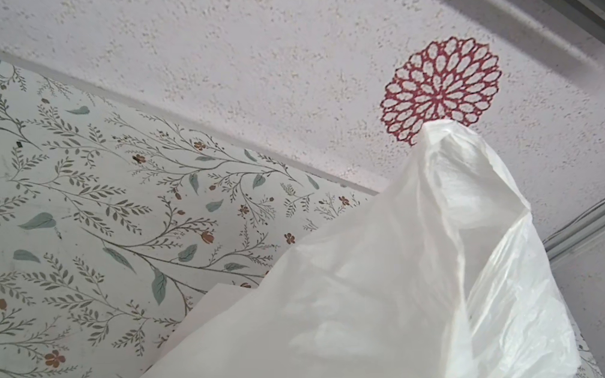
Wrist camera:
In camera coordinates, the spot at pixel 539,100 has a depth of 65.3 cm.
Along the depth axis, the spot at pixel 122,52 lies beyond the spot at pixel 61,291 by 18.3 cm.
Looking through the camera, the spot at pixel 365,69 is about 58.8 cm away.
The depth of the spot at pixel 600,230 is 83.3 cm.
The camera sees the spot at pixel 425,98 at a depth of 63.2 cm.
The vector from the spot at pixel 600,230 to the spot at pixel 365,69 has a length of 60.3 cm.
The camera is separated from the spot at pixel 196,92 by 57.8 cm.
